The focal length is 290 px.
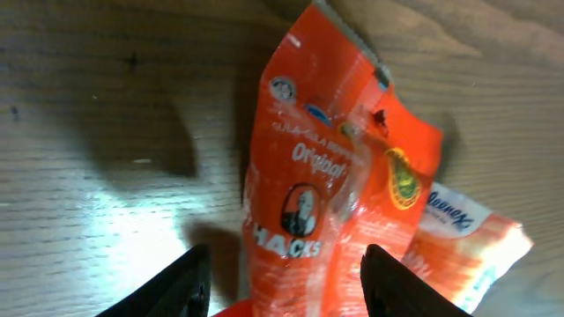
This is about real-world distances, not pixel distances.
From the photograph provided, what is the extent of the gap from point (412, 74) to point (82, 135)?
13.7 centimetres

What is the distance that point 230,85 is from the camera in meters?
0.105

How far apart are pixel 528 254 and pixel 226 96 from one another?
0.939 feet

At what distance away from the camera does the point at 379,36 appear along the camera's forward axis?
120mm

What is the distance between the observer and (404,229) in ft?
0.401

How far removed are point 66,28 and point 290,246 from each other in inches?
3.70

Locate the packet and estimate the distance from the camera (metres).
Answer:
(318, 176), 0.093 metres

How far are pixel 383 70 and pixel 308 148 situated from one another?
0.196 feet

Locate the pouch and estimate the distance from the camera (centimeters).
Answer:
(471,233), 12.4 centimeters

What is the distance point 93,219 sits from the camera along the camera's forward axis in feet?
0.342

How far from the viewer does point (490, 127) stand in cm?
16.6

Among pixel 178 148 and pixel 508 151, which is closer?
pixel 178 148

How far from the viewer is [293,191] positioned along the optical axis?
0.091 m

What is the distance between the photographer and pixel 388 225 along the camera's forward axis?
116 mm

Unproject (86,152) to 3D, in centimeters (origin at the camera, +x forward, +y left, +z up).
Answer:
(9.6, 6.7, 0.2)

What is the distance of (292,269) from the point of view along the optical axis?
94 mm

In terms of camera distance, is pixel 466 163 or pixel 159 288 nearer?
pixel 159 288

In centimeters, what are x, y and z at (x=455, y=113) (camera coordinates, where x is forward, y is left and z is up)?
(15.2, -9.1, 2.4)

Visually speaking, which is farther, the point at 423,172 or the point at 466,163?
the point at 466,163
